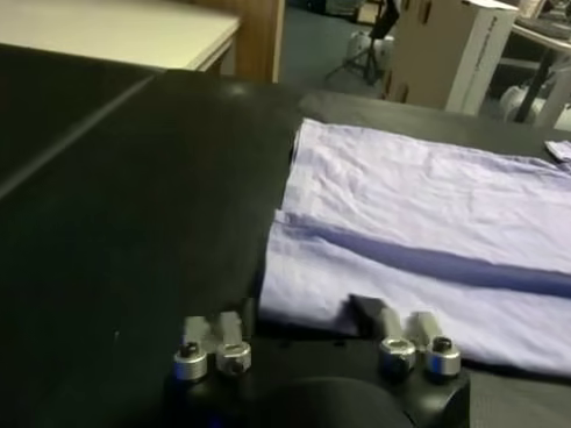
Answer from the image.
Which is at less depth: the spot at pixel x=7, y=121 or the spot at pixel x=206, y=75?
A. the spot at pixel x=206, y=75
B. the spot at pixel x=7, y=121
B
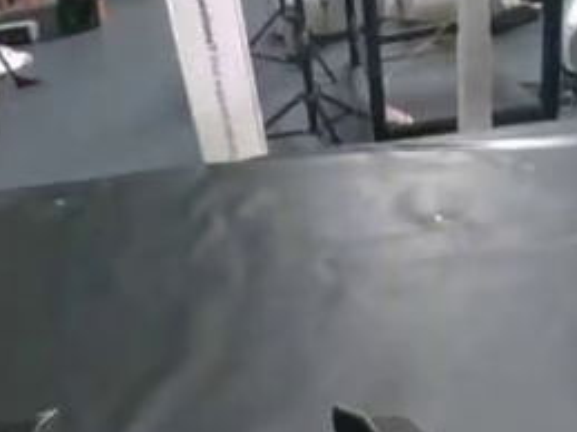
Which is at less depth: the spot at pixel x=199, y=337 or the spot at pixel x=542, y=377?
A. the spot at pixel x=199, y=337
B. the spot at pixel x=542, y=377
B
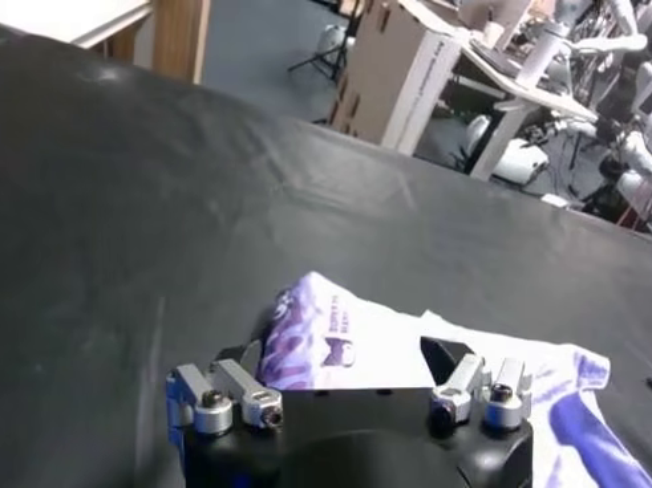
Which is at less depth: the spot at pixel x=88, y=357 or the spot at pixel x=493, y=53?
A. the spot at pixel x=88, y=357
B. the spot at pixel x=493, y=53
A
